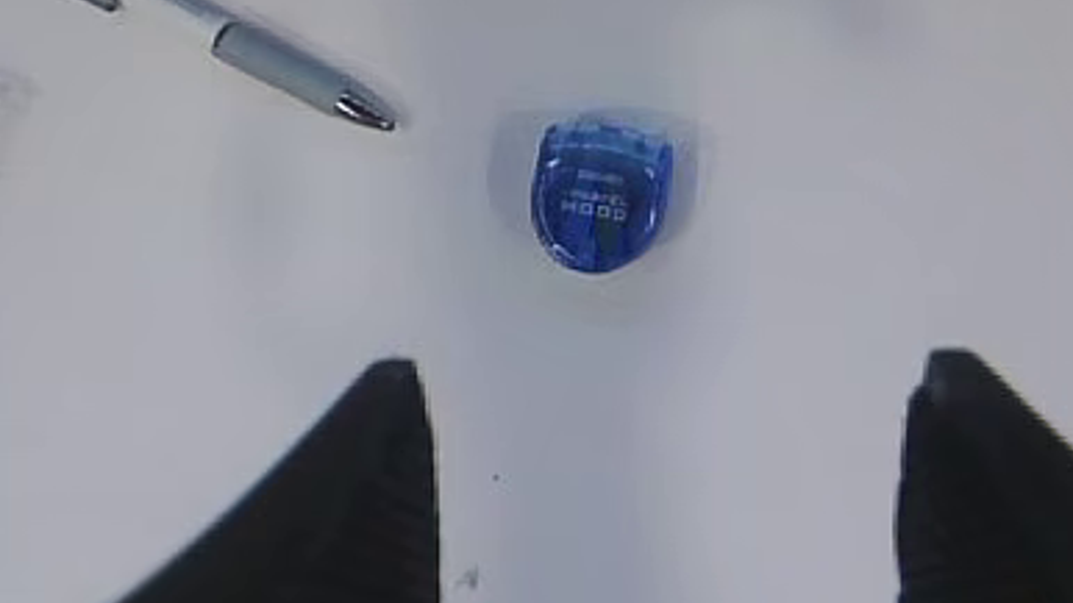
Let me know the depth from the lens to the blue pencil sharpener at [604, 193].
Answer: 37.0 centimetres
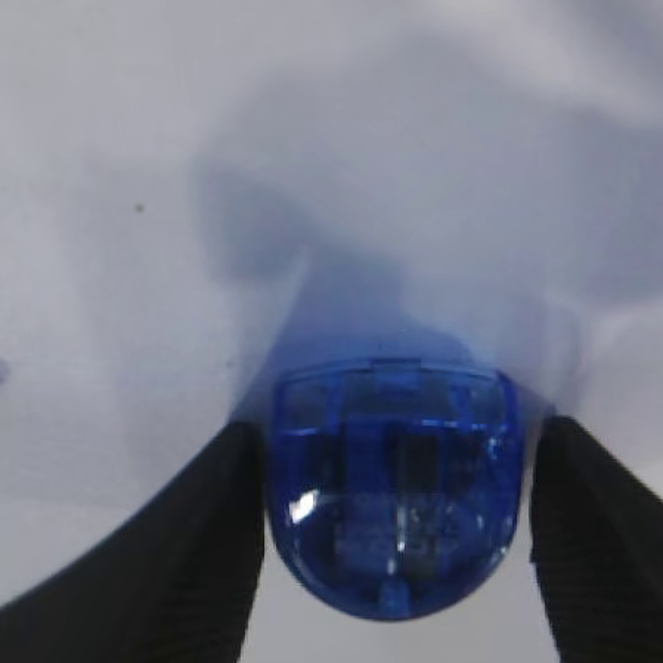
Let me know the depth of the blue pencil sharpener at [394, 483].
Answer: 10.1 centimetres
